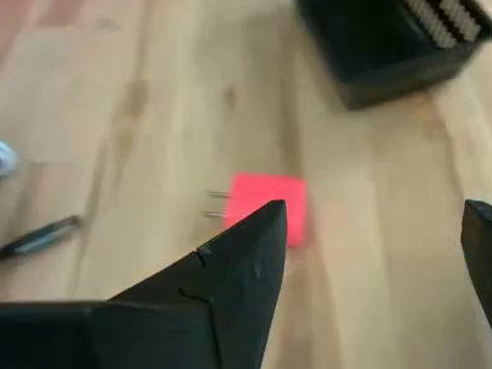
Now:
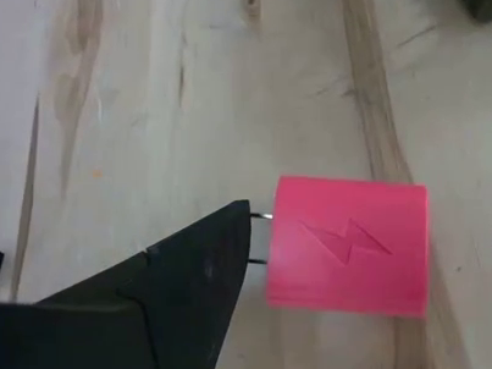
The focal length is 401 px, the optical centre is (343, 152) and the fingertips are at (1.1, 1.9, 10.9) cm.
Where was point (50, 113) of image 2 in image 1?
[112, 147]
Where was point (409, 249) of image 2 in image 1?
[295, 207]
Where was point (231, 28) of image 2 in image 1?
[218, 108]
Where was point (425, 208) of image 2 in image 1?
[305, 191]
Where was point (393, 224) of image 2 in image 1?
[289, 197]
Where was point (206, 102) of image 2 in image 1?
[201, 144]
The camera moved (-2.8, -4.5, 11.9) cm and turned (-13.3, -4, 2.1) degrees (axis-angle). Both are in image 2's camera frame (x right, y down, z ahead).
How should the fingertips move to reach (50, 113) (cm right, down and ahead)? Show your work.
Match in image 1: (112, 147)
Lens distortion: small
With the camera's turn undone = (112, 147) rotated by (13.3, 4, -2.1) degrees = (141, 62)
Disparity in x = 141 - 50 = 91 px
Pixels from centre = 141 - 343 = -202 px
Depth = (focal length * move right - pixels from centre * move ahead) / disparity = (401 * (-2.8) - (-202) * 11.9) / 91 = (-1122.8 - (-2403.8)) / 91 = 1281 / 91 = 14.1 cm
Right of the camera = (x - centre x) * depth / focal length = (50 - 343) * 14.1 / 401 = -10.3 cm
Down from the camera = (y - centre y) * depth / focal length = (113 - 152) * 14.1 / 401 = -1.4 cm
From the fingertips = (right, down, depth) - fingertips = (-10.3, -1.4, 14.1) - (1.1, 1.9, 10.9) = (-11.4, -3.3, 3.2) cm
Is that point where the fingertips would close? no
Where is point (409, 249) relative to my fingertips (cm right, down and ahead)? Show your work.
Match in image 1: (295, 207)
Lens distortion: small
With the camera's turn undone = (295, 207) rotated by (13.3, 4, -2.1) degrees = (324, 115)
Disparity in y = 115 - 249 = -134 px
Pixels from centre = 115 - 152 = -37 px
Depth = (focal length * move down - pixels from centre * move ahead) / disparity = (401 * (-4.5) - (-37) * 11.9) / (-134) = (-1804.5 - (-440.3)) / (-134) = -1364.2 / (-134) = 10.2 cm
Right of the camera = (x - centre x) * depth / focal length = (409 - 343) * 10.2 / 401 = 1.7 cm
Down from the camera = (y - centre y) * depth / focal length = (249 - 152) * 10.2 / 401 = 2.5 cm
From the fingertips = (right, down, depth) - fingertips = (1.7, 2.5, 10.2) - (1.1, 1.9, 10.9) = (0.6, 0.6, -0.7) cm
Is that point where the fingertips would close? yes
